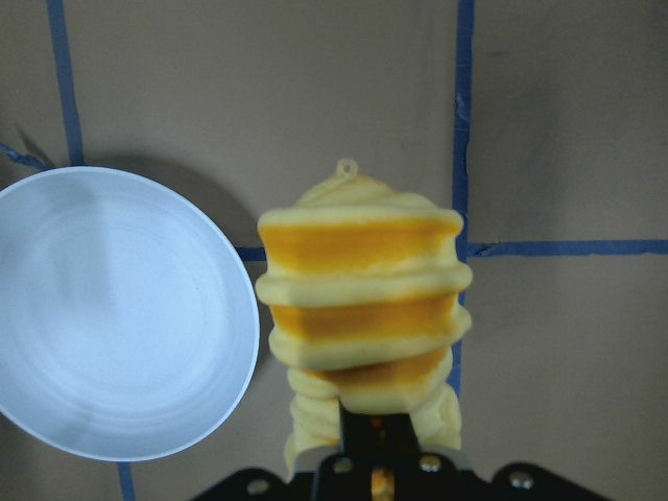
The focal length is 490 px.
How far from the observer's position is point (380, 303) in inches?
4.81

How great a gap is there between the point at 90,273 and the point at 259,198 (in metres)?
0.127

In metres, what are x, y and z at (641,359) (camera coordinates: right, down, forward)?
(0.211, 0.075, 0.334)

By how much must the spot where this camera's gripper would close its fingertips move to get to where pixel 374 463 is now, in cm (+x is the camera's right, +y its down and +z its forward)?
(-0.3, -0.6, -4.3)

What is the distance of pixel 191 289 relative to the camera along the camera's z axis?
329 mm

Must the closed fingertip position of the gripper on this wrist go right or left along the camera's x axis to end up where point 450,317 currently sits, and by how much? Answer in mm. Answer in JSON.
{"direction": "right", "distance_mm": 19}

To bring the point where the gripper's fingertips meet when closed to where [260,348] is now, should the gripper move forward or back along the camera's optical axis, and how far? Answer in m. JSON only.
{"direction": "forward", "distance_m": 0.183}

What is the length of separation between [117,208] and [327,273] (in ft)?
0.775

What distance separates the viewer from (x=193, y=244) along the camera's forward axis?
0.317 meters

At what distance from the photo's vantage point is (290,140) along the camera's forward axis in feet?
0.996

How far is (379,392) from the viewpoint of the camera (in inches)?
5.01

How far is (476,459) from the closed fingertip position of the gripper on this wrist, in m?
0.239

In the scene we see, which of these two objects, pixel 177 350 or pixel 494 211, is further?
pixel 177 350

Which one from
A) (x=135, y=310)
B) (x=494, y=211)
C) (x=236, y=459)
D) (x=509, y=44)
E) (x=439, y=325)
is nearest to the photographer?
(x=439, y=325)

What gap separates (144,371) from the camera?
34.7 cm

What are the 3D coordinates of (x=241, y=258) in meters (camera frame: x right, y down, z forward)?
(-0.063, 0.005, 0.325)

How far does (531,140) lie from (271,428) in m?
0.268

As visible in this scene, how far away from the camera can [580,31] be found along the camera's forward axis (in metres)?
0.283

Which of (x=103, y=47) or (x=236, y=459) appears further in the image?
(x=236, y=459)

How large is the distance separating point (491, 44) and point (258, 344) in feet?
0.761

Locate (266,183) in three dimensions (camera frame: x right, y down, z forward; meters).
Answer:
(-0.045, -0.043, 0.311)

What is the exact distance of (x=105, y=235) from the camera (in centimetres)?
32.0

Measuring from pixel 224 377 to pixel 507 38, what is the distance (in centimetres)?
28.0

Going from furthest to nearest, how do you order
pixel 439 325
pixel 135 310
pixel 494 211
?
pixel 135 310, pixel 494 211, pixel 439 325

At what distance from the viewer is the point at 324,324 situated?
12.5 cm

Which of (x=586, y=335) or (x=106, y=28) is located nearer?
(x=106, y=28)

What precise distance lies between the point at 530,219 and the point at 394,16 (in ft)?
0.496
